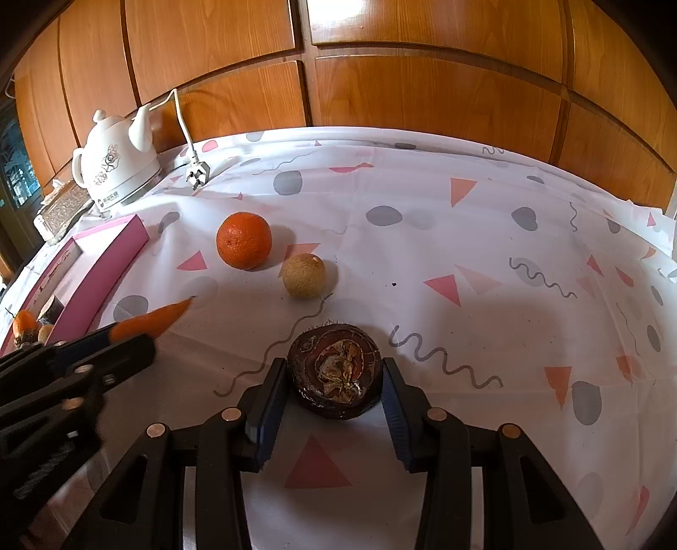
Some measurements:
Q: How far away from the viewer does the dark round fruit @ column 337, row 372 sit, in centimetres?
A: 10.3
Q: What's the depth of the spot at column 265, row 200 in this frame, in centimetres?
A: 23.2
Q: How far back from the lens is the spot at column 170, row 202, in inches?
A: 9.7
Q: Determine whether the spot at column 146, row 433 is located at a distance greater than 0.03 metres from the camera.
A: Yes
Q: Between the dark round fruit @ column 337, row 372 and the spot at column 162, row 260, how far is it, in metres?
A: 0.179
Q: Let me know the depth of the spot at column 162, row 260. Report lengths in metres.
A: 0.186
